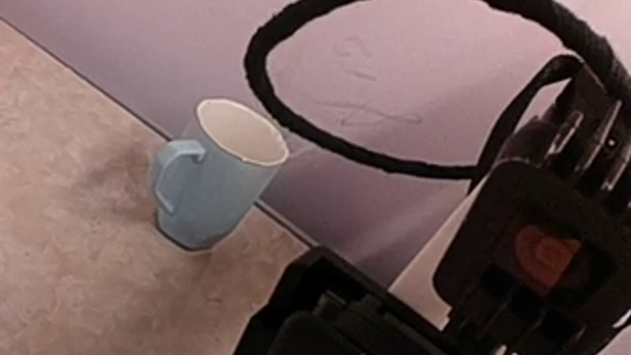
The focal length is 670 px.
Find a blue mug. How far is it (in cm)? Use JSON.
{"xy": [208, 174], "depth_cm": 50.6}
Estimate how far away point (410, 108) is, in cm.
64.9
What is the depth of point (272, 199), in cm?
74.9
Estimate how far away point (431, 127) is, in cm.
65.0
